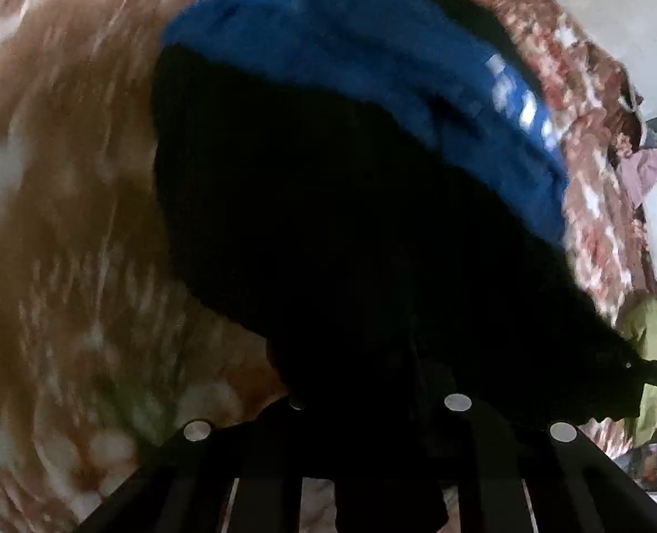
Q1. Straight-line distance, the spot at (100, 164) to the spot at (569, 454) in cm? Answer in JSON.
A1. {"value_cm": 24.8}

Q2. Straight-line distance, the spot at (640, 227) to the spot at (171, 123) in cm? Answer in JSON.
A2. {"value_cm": 125.8}

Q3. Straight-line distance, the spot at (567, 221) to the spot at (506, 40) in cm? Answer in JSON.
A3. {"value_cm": 31.2}

